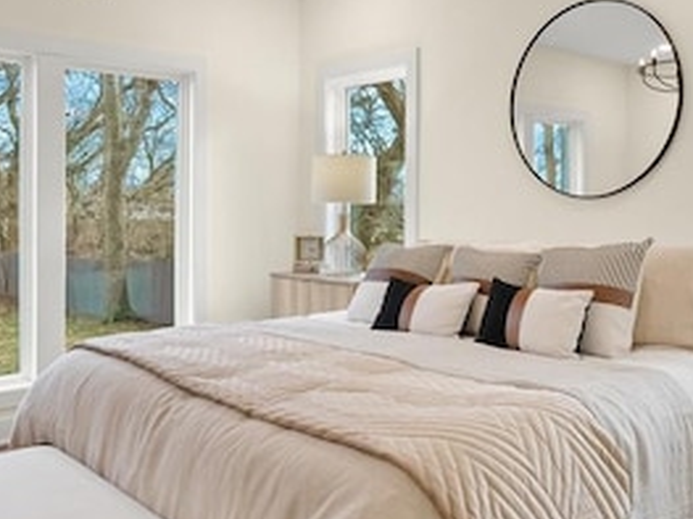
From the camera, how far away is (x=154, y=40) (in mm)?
4664

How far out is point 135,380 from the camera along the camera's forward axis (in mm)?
2477

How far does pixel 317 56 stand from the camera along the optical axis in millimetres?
5156

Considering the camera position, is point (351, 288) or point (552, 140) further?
point (351, 288)

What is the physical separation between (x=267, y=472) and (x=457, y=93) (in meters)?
2.91

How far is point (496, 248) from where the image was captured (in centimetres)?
343

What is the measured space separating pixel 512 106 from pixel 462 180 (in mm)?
540

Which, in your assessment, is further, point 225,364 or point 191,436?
point 225,364

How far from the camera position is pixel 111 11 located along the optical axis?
4501 mm

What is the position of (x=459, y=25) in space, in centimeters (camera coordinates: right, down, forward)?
(64, -132, 414)

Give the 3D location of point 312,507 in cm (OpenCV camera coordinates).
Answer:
(-6, 52, 165)

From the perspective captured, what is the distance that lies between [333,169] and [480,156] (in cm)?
91

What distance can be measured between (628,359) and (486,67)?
6.71 ft

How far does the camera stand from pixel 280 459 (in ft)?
5.87

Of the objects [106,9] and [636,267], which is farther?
[106,9]

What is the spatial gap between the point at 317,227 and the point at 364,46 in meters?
1.31

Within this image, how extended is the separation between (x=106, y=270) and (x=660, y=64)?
11.0ft

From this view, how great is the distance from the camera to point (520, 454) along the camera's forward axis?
173cm

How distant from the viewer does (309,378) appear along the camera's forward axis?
2314 mm

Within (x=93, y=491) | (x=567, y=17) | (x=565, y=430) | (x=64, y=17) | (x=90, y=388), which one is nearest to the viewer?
(x=565, y=430)

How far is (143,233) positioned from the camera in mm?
4886

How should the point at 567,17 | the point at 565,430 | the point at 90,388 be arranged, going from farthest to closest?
the point at 567,17 → the point at 90,388 → the point at 565,430

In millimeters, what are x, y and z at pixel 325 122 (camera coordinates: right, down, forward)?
(-128, -940, 5132)
